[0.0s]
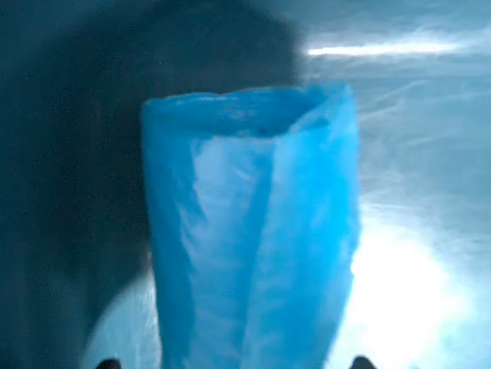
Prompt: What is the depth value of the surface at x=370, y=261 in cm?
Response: Roughly 12.2 centimeters.

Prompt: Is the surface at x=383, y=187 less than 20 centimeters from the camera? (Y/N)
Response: Y

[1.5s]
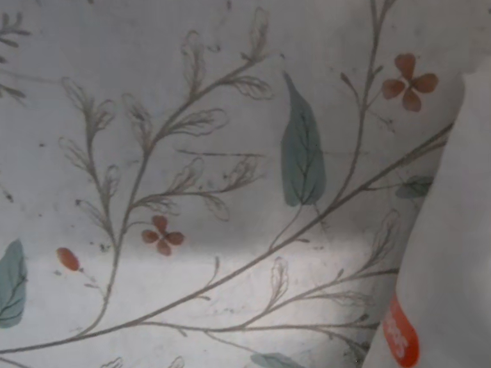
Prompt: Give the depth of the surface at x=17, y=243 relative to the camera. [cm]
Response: Its depth is about 16.5 centimeters.

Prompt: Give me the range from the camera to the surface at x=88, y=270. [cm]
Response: Estimated at 15.9 centimeters.

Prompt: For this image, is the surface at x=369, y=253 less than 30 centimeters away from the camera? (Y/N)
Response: Y

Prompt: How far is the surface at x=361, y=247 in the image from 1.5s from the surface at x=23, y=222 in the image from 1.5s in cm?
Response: I'd say 10.5 centimeters.

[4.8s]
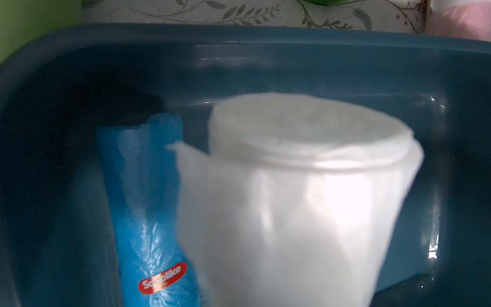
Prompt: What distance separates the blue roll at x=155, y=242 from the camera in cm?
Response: It's about 14.2 centimeters away.

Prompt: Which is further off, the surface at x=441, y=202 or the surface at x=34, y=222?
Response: I think the surface at x=441, y=202.

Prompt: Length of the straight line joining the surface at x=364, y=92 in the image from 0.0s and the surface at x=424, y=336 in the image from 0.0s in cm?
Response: My estimate is 7.5 centimeters.

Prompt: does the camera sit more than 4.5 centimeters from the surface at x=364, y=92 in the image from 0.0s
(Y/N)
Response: Y

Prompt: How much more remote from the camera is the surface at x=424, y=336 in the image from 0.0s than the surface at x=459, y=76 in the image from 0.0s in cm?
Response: by 2.8 centimeters

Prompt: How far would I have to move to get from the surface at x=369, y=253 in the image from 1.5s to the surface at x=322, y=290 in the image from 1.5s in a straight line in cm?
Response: Around 1.9 centimeters.

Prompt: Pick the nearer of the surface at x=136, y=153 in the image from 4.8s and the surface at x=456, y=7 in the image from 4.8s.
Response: That would be the surface at x=136, y=153 in the image from 4.8s.

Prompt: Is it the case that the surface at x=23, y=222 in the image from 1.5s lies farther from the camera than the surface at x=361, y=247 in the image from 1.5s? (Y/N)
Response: Y

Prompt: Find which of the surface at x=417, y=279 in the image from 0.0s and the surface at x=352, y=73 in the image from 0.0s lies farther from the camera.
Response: The surface at x=417, y=279 in the image from 0.0s is more distant.

